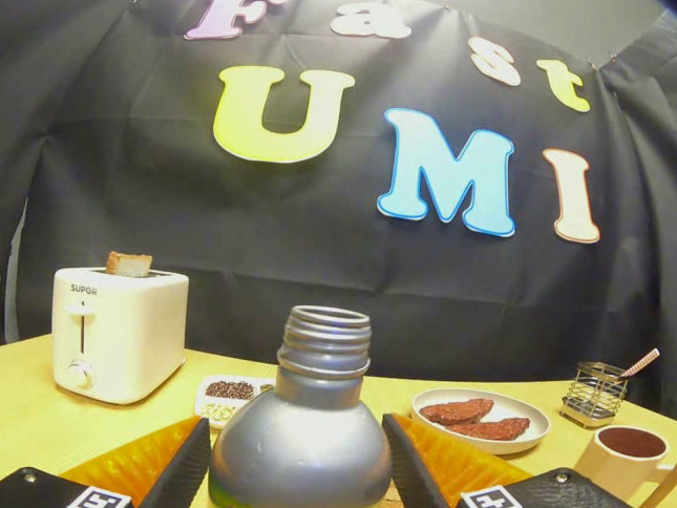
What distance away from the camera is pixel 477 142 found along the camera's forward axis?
72.1 centimetres

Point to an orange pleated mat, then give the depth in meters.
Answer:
(133, 464), 0.081 meters

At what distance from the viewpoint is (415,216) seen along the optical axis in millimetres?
674

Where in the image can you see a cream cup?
[627, 460]

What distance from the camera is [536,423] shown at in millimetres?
326

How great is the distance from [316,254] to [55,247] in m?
0.597

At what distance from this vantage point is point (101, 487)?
0.200 ft

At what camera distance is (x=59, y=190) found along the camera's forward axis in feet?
1.961

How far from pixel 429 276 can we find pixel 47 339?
0.732 meters

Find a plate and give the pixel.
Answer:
(480, 417)

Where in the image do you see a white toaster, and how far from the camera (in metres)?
(119,335), 0.288 metres

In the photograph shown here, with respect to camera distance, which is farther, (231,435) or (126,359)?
(126,359)

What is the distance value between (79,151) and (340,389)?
2.826ft

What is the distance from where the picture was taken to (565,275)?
70.1 centimetres

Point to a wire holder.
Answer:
[595,392]

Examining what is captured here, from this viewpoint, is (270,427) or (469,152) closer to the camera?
(270,427)

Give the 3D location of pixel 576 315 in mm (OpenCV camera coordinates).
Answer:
(599, 152, 693)

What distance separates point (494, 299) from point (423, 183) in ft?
1.027

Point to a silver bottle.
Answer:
(297, 462)

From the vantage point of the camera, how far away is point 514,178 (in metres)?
0.722

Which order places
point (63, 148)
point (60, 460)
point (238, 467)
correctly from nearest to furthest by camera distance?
1. point (238, 467)
2. point (60, 460)
3. point (63, 148)

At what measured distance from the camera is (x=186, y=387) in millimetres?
394

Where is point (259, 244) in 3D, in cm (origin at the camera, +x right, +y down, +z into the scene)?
(-14.9, -2.3, 64.3)
